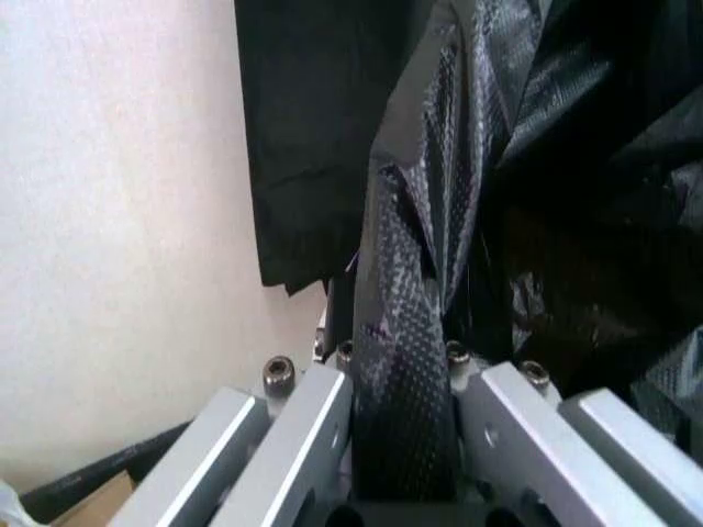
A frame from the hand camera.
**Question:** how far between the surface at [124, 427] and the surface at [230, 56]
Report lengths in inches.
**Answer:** 13.6

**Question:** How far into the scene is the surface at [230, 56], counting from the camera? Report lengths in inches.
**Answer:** 10.7

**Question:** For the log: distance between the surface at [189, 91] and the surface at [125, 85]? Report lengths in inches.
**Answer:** 1.6

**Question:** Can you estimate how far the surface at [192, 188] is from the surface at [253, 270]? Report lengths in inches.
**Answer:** 3.9

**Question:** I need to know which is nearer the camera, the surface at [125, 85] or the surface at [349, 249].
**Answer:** surface at [125, 85]

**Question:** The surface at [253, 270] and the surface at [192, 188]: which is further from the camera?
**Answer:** surface at [253, 270]

